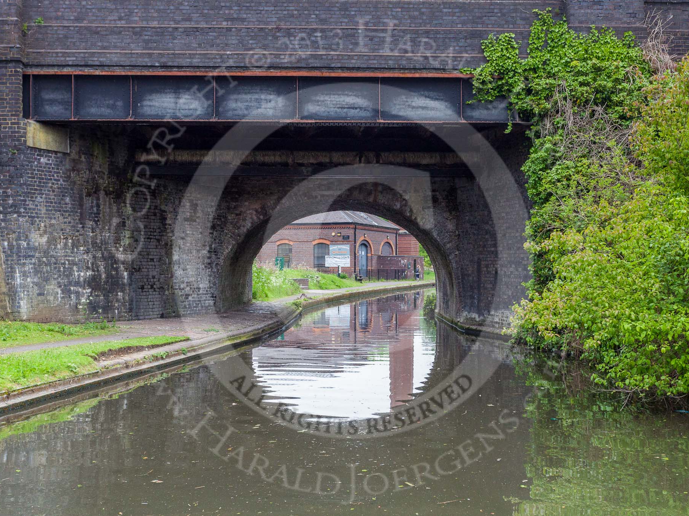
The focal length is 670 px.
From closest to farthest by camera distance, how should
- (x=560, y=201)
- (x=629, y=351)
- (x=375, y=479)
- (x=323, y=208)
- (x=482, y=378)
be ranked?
(x=375, y=479) < (x=629, y=351) < (x=482, y=378) < (x=560, y=201) < (x=323, y=208)

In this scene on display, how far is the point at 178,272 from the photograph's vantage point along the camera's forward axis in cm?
1851

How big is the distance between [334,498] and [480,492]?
3.65 feet

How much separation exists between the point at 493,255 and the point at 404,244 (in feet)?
131

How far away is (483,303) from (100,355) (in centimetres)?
1053

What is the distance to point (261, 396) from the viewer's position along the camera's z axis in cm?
868

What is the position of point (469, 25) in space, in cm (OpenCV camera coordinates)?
(272, -507, 1442)

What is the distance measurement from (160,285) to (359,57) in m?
8.09

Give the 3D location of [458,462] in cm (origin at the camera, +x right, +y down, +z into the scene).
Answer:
(100, 180, 583)

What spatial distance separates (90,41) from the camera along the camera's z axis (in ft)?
46.9

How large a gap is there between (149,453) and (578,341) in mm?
7639

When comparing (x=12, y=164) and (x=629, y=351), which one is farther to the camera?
(x=12, y=164)

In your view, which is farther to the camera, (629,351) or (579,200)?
(579,200)

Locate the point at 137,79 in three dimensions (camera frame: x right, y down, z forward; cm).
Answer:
(-441, -383, 1428)

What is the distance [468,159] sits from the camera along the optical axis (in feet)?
56.9

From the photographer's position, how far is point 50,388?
341 inches

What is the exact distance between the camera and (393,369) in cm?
1115

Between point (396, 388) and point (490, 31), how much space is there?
872 cm

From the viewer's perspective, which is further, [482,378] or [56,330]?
[56,330]

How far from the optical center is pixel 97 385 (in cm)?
952

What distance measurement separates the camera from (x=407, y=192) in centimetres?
1896

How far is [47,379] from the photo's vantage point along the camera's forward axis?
875cm

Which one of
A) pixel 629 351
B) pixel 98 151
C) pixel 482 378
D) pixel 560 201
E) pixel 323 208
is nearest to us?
pixel 629 351
